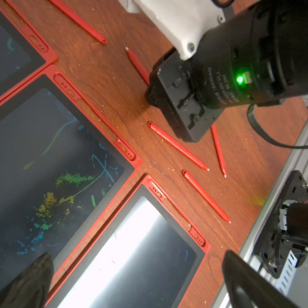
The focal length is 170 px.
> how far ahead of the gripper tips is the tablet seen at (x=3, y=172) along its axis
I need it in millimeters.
Roughly 74mm ahead of the tips.
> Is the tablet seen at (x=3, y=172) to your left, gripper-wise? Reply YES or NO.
YES
